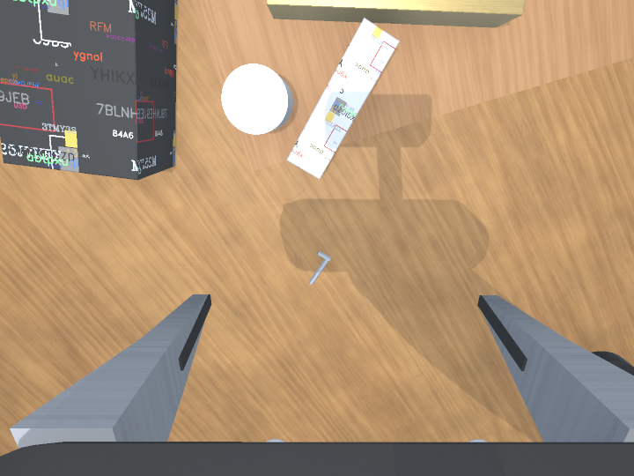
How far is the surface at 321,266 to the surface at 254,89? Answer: 19 centimeters
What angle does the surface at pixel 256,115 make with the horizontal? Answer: 0 degrees
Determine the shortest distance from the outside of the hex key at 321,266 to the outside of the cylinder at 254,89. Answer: 13 centimeters
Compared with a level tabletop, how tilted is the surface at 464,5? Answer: 0 degrees
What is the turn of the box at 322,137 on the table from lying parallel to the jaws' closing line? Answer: 60 degrees
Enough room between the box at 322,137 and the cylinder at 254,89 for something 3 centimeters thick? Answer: no
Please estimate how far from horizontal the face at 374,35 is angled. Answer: 0 degrees
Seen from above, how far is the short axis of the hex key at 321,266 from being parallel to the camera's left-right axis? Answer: 32 degrees
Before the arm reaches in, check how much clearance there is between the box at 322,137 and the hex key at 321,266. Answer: 8 centimeters
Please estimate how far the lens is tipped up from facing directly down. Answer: 18 degrees
